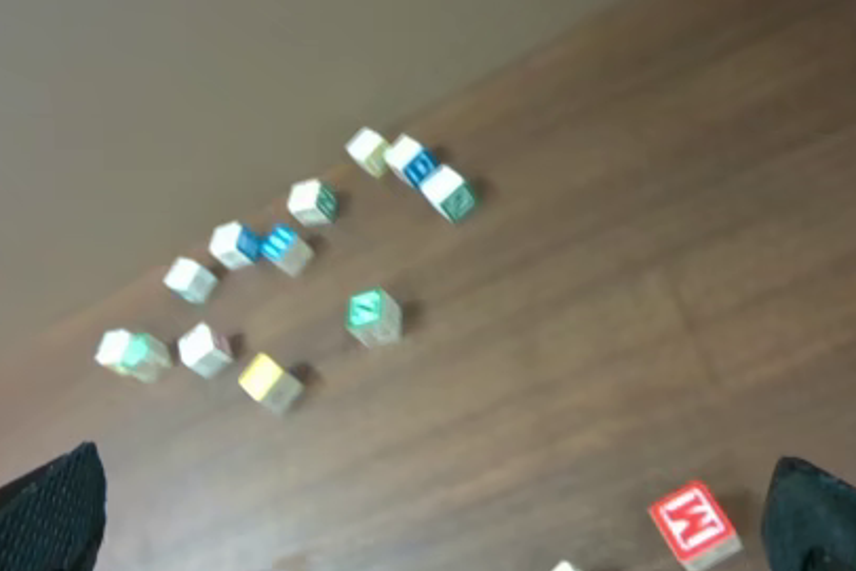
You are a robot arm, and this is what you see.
Q1. If the yellow cube at (268, 384) had been mistakenly moved to exactly where the red-printed cube at (696, 525) is, which way would it need to go back in the image, right or left?
(a) right
(b) left
A1. (b)

Q2. Tracing a straight line with your finger from the red-printed cube at (696, 525) toward the yellow cube at (268, 384), do you move left or right?
(a) right
(b) left
A2. (b)

Q3. If the rule is 'grab the yellow cube at (268, 384) unless it is farther from the camera than the red-printed cube at (696, 525)', should the yellow cube at (268, 384) be grabbed?
(a) yes
(b) no
A3. (b)

Q4. If a horizontal line sweeps up the photo from its bottom edge, which would it touch first, the red-printed cube at (696, 525) or the yellow cube at (268, 384)?
(a) the red-printed cube
(b) the yellow cube
A4. (a)

